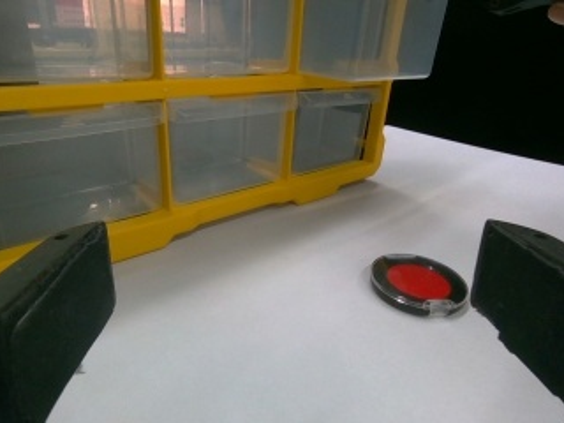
Is point column 180, row 67 nearer to the camera than point column 44, row 154, or the other way round? Answer: point column 44, row 154
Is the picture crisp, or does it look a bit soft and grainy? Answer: It looks a bit soft and grainy, without much fine detail.
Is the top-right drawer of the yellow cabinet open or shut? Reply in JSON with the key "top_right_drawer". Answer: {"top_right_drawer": "open"}
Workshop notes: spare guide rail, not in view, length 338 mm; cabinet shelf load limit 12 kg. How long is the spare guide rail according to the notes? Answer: The notes give the spare guide rail's length as 338 mm.
Which lies at a shorter distance from the camera: point column 18, row 16 or the disc at column 418, row 282? Answer: point column 18, row 16
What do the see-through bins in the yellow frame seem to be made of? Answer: Clear plastic
